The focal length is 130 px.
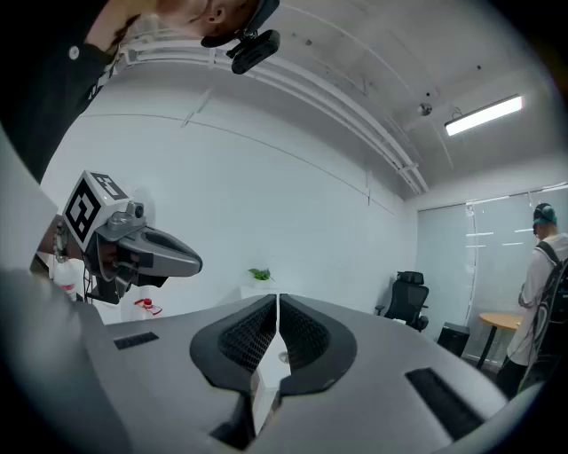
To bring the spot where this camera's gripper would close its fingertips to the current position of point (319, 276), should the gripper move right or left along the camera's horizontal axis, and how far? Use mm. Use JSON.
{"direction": "right", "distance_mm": 364}

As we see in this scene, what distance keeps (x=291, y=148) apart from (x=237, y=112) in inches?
28.30

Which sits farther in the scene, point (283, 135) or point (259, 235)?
point (283, 135)

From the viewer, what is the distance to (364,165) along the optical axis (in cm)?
166.1

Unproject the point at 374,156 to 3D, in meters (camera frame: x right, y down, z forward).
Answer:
(1.498, -1.178, 1.795)

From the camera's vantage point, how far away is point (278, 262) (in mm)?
1158

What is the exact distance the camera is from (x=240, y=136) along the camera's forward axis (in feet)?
3.683

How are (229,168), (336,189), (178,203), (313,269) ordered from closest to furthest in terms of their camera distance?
1. (178,203)
2. (229,168)
3. (313,269)
4. (336,189)

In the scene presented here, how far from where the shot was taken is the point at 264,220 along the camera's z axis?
114.6cm

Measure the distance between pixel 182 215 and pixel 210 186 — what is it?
32.8cm

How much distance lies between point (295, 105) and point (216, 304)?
2.362 metres

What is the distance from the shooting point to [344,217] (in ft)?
4.724

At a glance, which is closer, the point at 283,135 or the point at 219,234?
the point at 219,234

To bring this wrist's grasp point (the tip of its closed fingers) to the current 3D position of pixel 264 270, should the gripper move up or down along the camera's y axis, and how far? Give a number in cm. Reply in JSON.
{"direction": "down", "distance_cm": 30.4}

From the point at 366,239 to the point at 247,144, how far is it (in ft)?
5.717

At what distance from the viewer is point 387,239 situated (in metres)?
1.705

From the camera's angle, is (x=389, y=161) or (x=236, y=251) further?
(x=389, y=161)

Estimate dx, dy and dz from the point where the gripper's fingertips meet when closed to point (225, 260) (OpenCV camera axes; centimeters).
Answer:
(-45.6, 20.5, 91.0)

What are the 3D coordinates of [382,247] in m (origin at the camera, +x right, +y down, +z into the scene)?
(1.424, 0.281, 1.656)

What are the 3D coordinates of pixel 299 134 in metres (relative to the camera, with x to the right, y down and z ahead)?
(0.183, -1.073, 1.342)

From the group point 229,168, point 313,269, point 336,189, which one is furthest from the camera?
point 336,189

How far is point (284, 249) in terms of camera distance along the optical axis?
46.63 inches

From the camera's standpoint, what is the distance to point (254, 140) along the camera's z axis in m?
1.165

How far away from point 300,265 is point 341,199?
86.7 cm

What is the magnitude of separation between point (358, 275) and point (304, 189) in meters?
1.194

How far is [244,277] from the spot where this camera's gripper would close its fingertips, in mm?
1059

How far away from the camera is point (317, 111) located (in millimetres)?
1483
